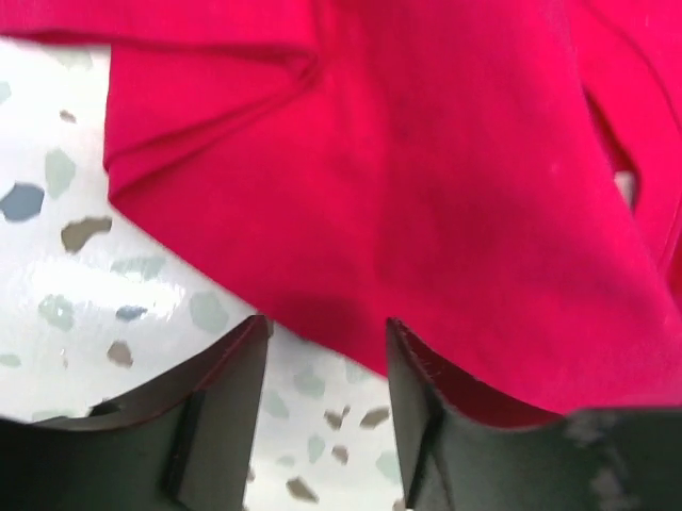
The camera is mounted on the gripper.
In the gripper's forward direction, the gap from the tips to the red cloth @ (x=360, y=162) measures 5.2 cm.
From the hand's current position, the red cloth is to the right.
